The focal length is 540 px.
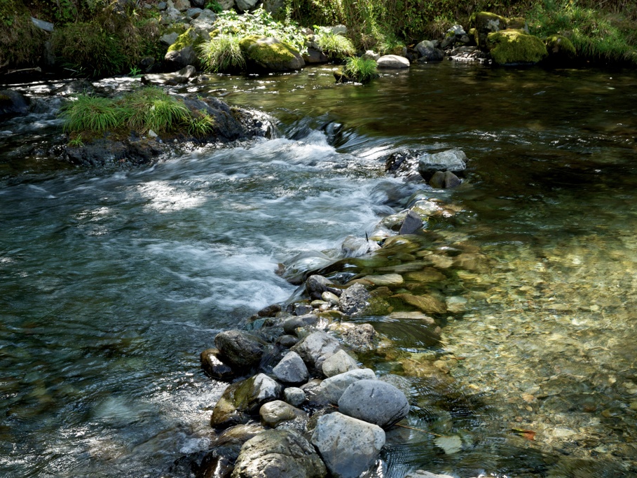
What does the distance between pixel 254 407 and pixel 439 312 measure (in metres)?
1.47

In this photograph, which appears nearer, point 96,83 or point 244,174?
point 244,174

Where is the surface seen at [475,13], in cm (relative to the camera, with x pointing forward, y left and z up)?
(1657, -478, 687)

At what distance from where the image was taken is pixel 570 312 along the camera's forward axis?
3.50 metres

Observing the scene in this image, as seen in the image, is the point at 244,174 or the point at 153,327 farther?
the point at 244,174

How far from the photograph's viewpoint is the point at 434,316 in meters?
3.61

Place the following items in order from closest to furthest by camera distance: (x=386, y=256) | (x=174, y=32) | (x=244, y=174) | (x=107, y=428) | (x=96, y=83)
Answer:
(x=107, y=428) → (x=386, y=256) → (x=244, y=174) → (x=96, y=83) → (x=174, y=32)

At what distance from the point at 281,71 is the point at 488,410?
41.6ft

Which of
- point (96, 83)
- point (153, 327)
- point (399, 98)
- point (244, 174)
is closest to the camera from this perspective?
point (153, 327)

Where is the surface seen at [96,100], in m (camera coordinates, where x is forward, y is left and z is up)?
(8.40, 3.48, 2.17)

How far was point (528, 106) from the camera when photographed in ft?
30.9

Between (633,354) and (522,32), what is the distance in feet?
45.6

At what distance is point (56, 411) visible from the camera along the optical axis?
292cm

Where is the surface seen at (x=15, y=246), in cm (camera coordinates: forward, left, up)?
(526, 298, -7)

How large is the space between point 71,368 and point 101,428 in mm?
676

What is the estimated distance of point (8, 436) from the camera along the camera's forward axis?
274cm

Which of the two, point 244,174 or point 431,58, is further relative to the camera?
point 431,58

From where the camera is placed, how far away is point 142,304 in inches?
163

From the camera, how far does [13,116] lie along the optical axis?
32.9 feet

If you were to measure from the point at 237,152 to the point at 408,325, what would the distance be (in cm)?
546

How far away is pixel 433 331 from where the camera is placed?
3.44 m

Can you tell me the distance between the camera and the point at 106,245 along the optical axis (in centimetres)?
527

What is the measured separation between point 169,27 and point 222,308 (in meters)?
13.7
